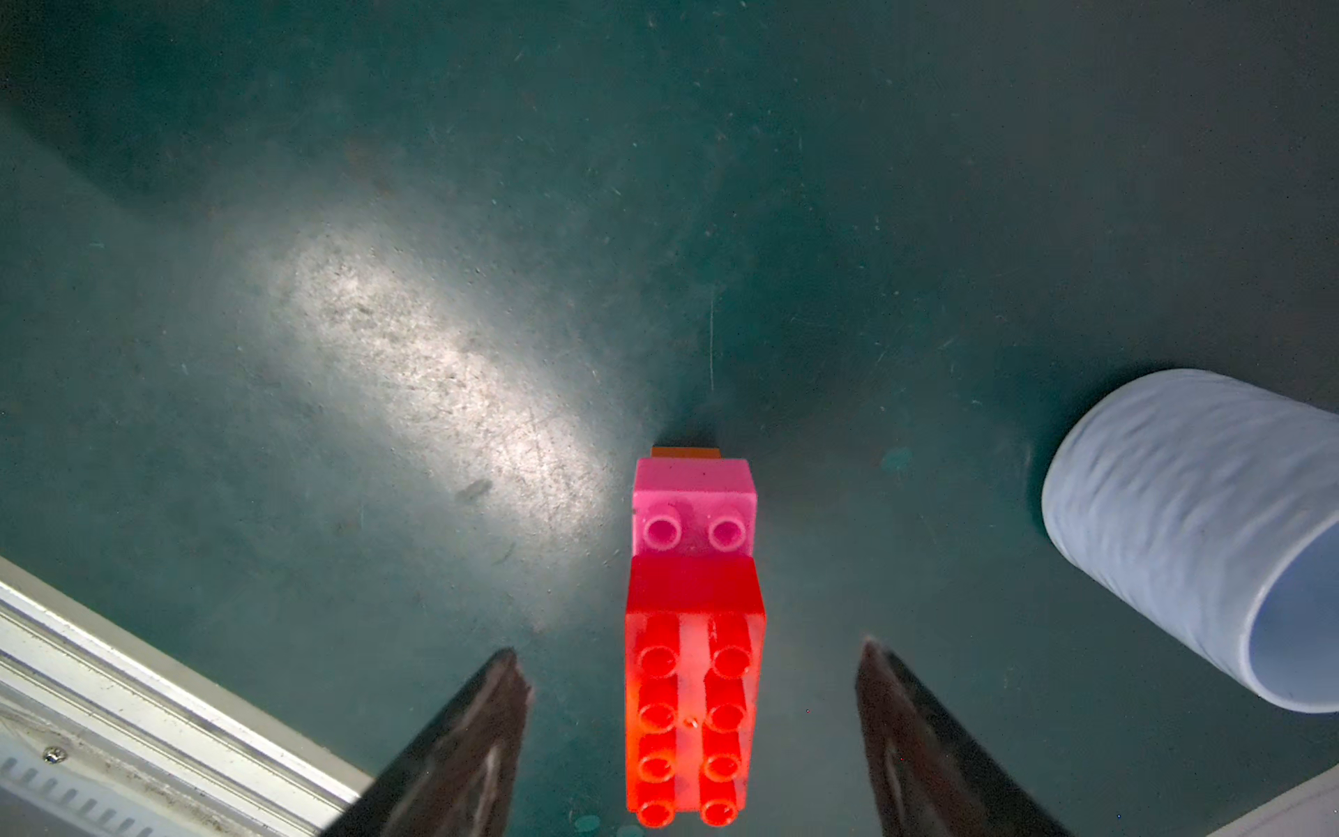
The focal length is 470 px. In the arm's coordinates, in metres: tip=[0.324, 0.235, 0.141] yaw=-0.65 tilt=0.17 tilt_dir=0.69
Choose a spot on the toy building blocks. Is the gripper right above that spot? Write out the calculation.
Toy building blocks: pixel (694, 652)
Spot straight below the gripper: (674, 623)
Offset right in the image ≈ 0.005 m
Offset up in the image ≈ -0.009 m
Image right, in the arm's axes = (cos(yaw), sin(yaw)) = (cos(-0.65), sin(-0.65)) = (0.796, -0.605)
Image up, in the arm's axes = (-sin(yaw), cos(yaw)) = (0.605, 0.796)
Move = offset right × image right + offset up × image up = 0.005 × (0.796, -0.605) + (-0.009) × (0.605, 0.796) = (-0.001, -0.010) m
New position = tip + move = (0.324, 0.235) + (-0.001, -0.010) = (0.323, 0.225) m
Distance to move = √((-0.001)² + (-0.010)²) = 0.010 m
Lined up (within 0.02 m)? 0.010 < 0.02, so yes
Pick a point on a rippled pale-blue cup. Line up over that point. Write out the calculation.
Rippled pale-blue cup: pixel (1188, 522)
Spot straight below the gripper: (674, 623)
Offset right in the image ≈ 0.197 m
Offset up in the image ≈ -0.011 m, ignoring height (the point only appears above the landing spot because of the viewpoint)
Image right, in the arm's axes = (cos(yaw), sin(yaw)) = (cos(-0.65), sin(-0.65)) = (0.796, -0.605)
Image up, in the arm's axes = (-sin(yaw), cos(yaw)) = (0.605, 0.796)
Move = offset right × image right + offset up × image up = 0.197 × (0.796, -0.605) + (-0.011) × (0.605, 0.796) = (0.150, -0.128) m
New position = tip + move = (0.324, 0.235) + (0.150, -0.128) = (0.474, 0.107) m
Distance to move = √(0.150² + (-0.128)²) = 0.197 m
Already lined up (within 0.02 m)? 0.197 ≥ 0.02, so no
